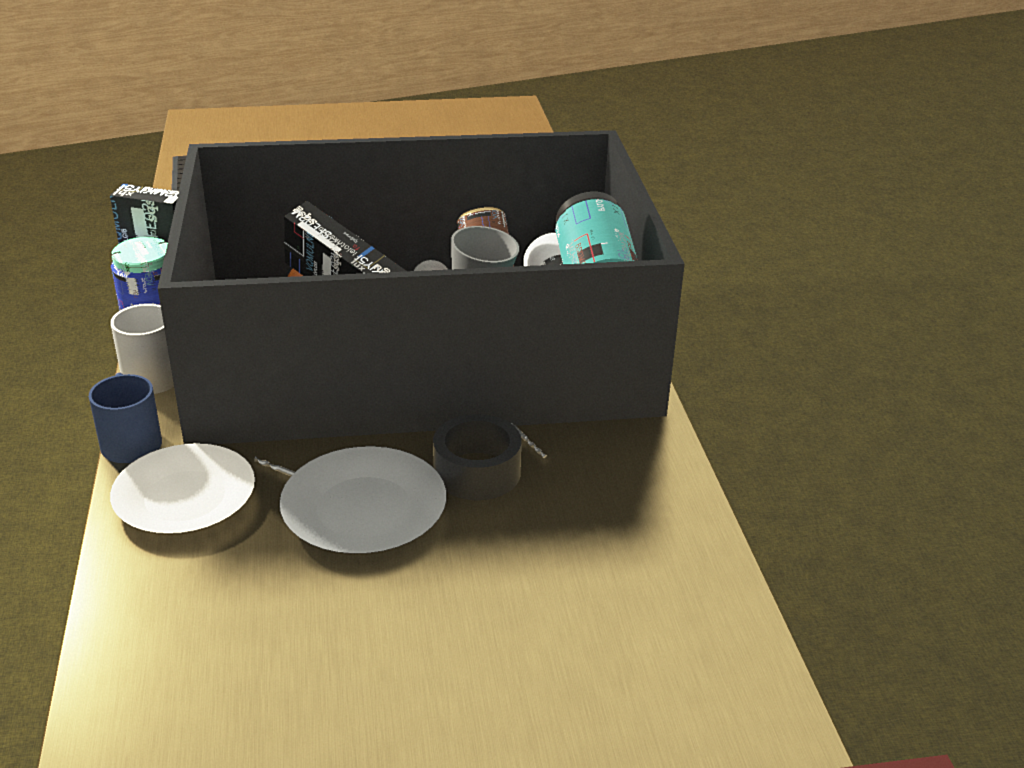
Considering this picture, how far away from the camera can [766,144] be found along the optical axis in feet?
14.663

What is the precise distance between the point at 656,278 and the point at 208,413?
0.556 metres

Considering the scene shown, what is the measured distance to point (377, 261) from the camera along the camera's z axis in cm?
146.2

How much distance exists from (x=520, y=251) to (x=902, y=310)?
2020mm

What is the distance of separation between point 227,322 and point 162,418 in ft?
0.685

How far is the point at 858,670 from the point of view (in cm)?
234.4

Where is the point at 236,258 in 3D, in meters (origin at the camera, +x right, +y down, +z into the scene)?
(-0.402, -0.183, 1.752)

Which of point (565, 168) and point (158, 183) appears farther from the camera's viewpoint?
point (158, 183)

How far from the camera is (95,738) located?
3.594 ft

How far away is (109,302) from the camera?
3.431m

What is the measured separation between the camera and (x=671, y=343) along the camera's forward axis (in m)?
1.466

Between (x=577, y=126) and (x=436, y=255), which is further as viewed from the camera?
(x=577, y=126)

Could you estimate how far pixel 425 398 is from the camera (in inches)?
57.62

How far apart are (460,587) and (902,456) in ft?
6.325

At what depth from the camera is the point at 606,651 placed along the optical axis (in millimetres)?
1196

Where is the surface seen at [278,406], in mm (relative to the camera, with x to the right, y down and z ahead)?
(-280, 27, 1442)

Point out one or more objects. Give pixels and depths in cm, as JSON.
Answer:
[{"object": "mug", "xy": [143, 346], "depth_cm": 150.3}]

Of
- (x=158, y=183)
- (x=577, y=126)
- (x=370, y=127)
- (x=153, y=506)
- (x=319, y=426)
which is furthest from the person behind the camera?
(x=577, y=126)
